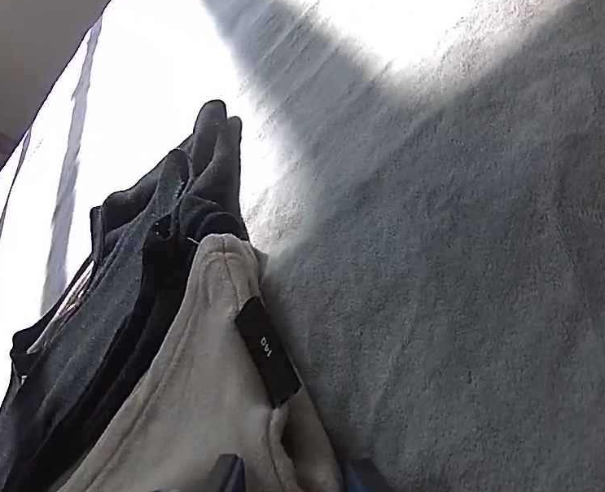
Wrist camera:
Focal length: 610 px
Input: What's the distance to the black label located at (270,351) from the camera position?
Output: 0.176 m
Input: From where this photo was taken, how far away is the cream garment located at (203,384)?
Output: 0.185 m
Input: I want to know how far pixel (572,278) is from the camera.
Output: 0.134 m
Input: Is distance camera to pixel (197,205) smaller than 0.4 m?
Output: yes
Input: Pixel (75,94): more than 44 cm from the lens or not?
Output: yes
